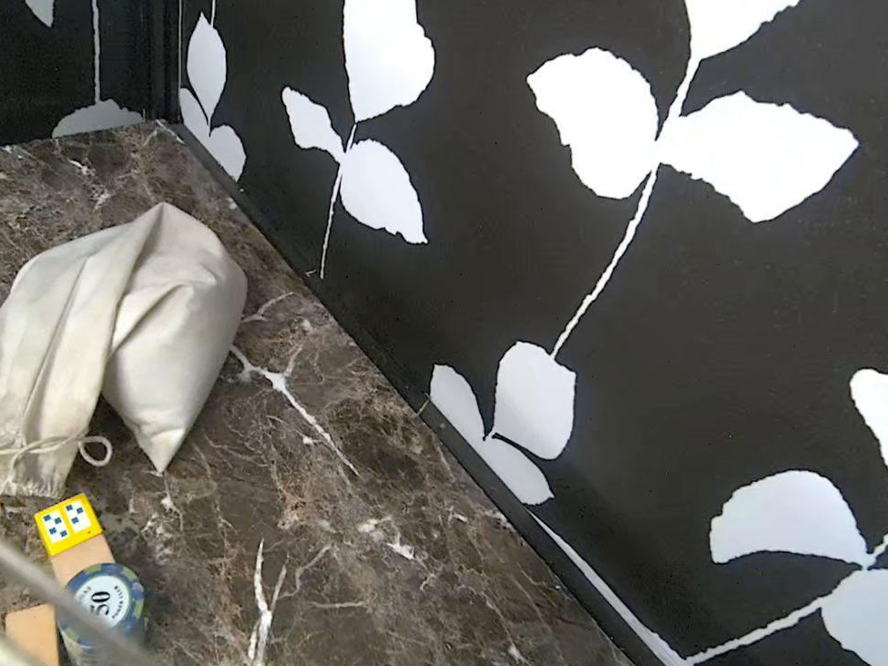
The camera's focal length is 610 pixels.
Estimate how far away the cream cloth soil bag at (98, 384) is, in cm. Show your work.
Actual size ≈ 14.1 cm
Edge pixels: (6, 300), (173, 453)
Apparent size = √((173 − 6)² + (453 − 300)²) = 226 px
Depth = focal length × actual size ÷ apparent size = 610 × 14.1 ÷ 226 = 38.1 cm
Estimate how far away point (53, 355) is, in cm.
37.0
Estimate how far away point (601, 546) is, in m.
0.47
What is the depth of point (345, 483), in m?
0.46
